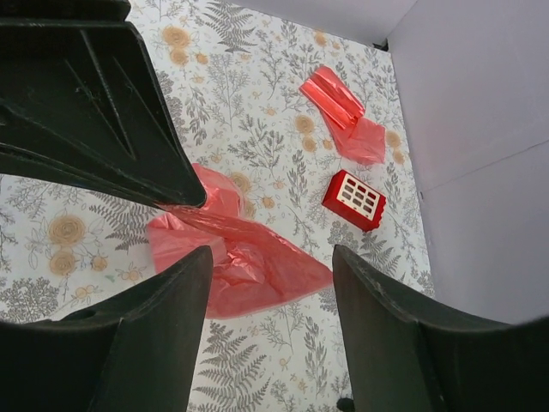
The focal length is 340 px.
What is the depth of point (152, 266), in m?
0.440
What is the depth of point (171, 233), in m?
0.446
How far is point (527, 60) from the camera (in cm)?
50.4
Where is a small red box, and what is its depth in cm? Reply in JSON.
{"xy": [352, 199], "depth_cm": 55.7}
